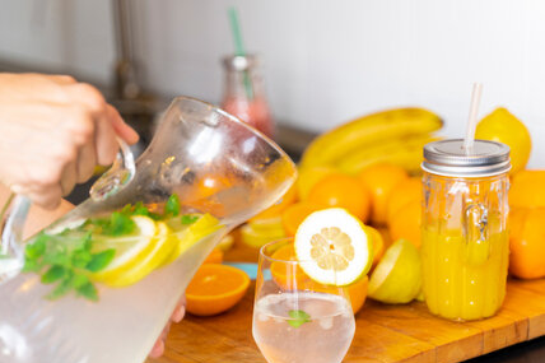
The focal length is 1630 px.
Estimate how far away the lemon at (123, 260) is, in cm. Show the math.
Opposite edges: (152, 219), (107, 286)
Actual span: about 5.7 cm
Apparent span = sqrt((152 - 107)^2 + (286 - 219)^2) = 81 px
Distance from the camera = focal length * actual span / apparent span = 1630 * 5.7 / 81 = 114.7 cm
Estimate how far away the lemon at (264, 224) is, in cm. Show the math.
Opposite edges: (246, 224), (282, 225)
Actual span: about 3.7 cm
Apparent span = sqrt((282 - 246)^2 + (225 - 224)^2) = 36 px
Distance from the camera = focal length * actual span / apparent span = 1630 * 3.7 / 36 = 167.5 cm
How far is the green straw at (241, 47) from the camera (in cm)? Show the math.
Opposite edges: (231, 7), (249, 98)
Actual span: about 11.6 cm
Apparent span = sqrt((249 - 231)^2 + (98 - 7)^2) = 93 px
Distance from the camera = focal length * actual span / apparent span = 1630 * 11.6 / 93 = 203.3 cm
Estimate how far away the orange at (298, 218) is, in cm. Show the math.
Opposite edges: (316, 203), (285, 234)
Actual span: about 4.3 cm
Apparent span = sqrt((316 - 285)^2 + (234 - 203)^2) = 44 px
Distance from the camera = focal length * actual span / apparent span = 1630 * 4.3 / 44 = 159.3 cm
